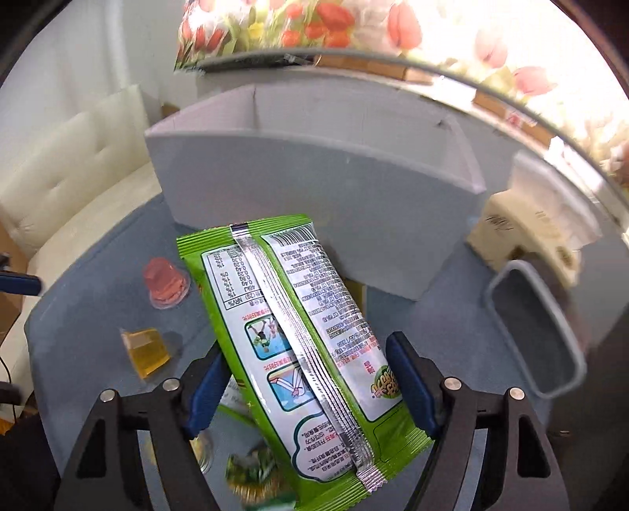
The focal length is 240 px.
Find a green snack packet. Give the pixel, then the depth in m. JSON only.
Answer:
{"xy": [299, 346], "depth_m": 0.090}

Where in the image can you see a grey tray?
[539, 330]

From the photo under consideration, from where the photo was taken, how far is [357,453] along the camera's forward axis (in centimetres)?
7.5

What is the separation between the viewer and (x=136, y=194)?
0.732m

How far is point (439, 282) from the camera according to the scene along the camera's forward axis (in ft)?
0.697

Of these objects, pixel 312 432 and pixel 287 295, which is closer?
pixel 312 432

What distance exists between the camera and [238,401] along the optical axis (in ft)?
0.446

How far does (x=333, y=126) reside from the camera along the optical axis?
0.293 metres

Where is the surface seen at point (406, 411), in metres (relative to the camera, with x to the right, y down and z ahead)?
(0.042, 0.061, 0.087)

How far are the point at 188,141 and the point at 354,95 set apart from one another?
0.218 meters

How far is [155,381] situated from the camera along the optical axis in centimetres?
14.8

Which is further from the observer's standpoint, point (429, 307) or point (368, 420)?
point (429, 307)

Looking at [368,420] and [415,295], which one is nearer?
[368,420]

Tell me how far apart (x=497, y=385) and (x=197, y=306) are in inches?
10.70

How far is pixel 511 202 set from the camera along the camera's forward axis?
0.597 ft

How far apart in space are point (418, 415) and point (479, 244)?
0.243 meters

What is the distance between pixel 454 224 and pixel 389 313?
93 millimetres

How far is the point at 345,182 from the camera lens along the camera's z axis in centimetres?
14.2

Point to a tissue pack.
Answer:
(535, 232)

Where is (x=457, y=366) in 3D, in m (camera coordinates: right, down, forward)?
(0.121, 0.077, 0.161)
